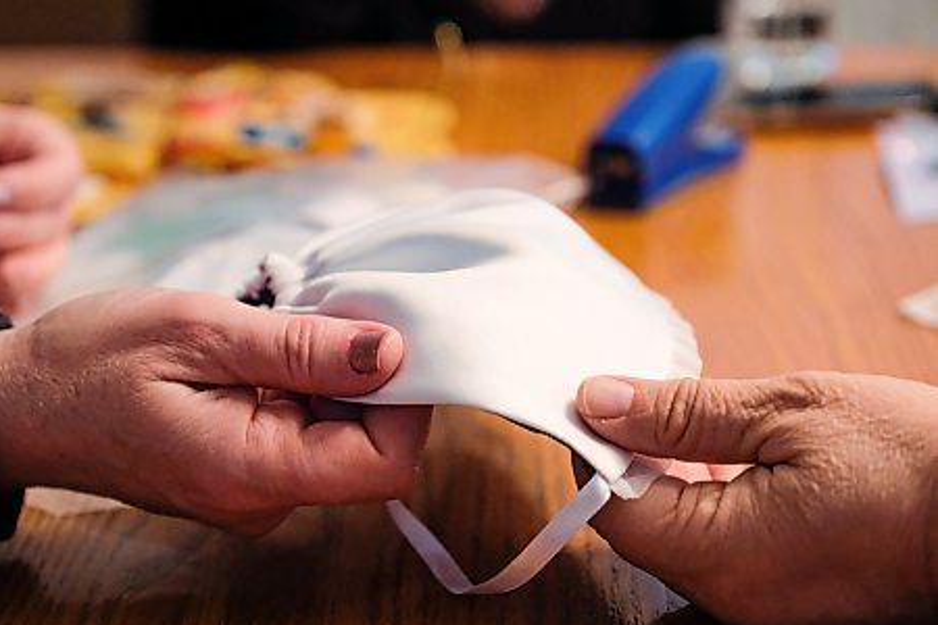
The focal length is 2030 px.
<question>In terms of distance from the camera, does the blue stapler exceed the elastic cord?</question>
<answer>yes</answer>
<question>In terms of distance from the camera, does the spot at pixel (x=736, y=242) exceed the spot at pixel (x=615, y=417)?</question>
<answer>yes</answer>
<question>In terms of distance from the camera, does the spot at pixel (x=876, y=590) exceed the spot at pixel (x=46, y=242)?</question>
<answer>no</answer>
